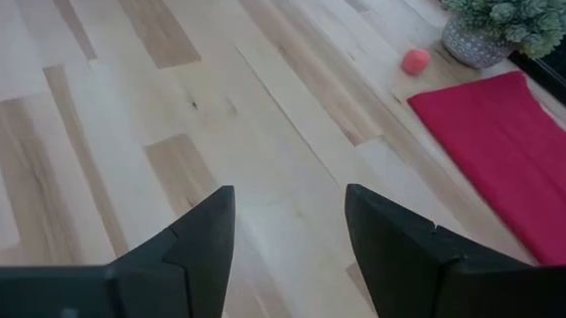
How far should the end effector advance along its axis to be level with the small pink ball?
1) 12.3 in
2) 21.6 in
1
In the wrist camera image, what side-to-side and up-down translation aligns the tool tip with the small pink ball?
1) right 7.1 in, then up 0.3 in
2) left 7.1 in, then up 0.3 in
1
